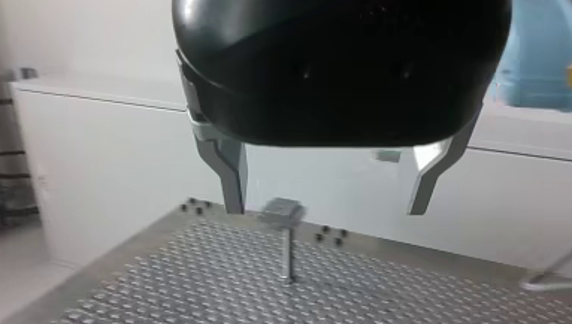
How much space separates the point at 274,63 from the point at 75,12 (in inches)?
73.58

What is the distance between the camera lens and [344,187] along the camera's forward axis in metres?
1.182

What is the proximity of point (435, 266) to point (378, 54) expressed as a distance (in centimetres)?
58.0

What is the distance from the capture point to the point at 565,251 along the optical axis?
1008 millimetres

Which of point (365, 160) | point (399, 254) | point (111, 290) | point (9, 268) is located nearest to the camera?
point (111, 290)

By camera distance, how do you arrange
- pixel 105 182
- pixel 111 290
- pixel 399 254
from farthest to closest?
pixel 105 182 → pixel 399 254 → pixel 111 290

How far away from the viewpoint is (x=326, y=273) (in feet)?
1.930

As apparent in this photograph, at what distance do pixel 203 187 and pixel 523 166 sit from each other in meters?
0.865

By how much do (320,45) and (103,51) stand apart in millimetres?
1813

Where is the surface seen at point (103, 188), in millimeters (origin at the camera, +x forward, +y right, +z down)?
(1559, -622, 92)

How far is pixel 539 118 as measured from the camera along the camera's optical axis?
119.6cm

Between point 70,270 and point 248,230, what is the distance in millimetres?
1363

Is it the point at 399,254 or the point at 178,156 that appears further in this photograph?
the point at 178,156

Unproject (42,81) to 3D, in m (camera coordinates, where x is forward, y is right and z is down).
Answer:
(1.593, -0.838, -0.277)

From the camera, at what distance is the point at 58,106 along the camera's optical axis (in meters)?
1.509

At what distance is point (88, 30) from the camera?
171.1 centimetres

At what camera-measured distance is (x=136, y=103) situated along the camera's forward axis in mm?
1380

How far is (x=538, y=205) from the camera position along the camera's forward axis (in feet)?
3.273

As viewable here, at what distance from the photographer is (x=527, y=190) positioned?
3.270ft

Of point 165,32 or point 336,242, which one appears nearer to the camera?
point 336,242

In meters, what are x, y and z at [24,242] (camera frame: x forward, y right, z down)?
(1.990, -1.140, 0.353)

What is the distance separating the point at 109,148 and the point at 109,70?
0.403 meters

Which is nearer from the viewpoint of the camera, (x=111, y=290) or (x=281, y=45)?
(x=281, y=45)
